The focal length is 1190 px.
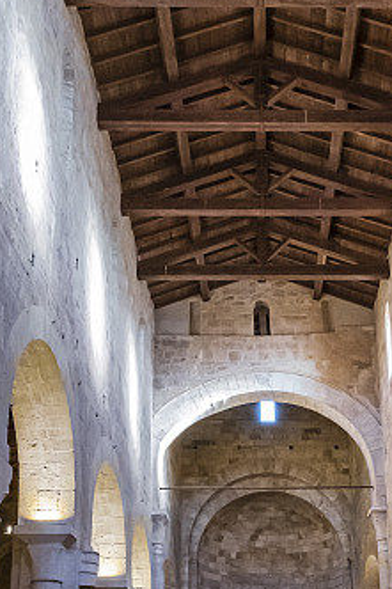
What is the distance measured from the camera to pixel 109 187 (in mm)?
20865

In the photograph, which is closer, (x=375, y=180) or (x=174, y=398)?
(x=375, y=180)

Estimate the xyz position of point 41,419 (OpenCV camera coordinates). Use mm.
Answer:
(-1927, 1563, 15227)

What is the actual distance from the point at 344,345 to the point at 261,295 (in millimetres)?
2342

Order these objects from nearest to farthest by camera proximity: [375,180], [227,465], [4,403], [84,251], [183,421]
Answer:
[4,403], [84,251], [375,180], [183,421], [227,465]

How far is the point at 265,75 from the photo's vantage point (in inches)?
809

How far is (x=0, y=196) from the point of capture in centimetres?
1183

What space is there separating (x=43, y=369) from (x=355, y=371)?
46.5 feet

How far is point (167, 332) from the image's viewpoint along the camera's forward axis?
2828 cm

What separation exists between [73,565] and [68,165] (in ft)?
17.3

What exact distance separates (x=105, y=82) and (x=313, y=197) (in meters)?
5.34

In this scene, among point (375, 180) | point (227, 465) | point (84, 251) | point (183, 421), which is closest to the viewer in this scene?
point (84, 251)

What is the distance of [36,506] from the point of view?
1527 centimetres

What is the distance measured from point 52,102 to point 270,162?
29.8ft

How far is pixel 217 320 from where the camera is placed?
93.2 feet

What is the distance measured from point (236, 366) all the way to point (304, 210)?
6.23 meters

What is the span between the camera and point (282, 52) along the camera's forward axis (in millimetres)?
20130

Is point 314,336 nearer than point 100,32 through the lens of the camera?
No

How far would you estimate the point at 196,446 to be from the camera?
35094mm

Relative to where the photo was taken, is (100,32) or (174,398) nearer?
(100,32)

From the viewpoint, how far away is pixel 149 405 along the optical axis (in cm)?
2702

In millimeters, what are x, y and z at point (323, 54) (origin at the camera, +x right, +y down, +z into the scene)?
(2131, -4020, 19680)

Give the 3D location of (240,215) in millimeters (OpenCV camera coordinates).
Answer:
(904, -1608, 24185)
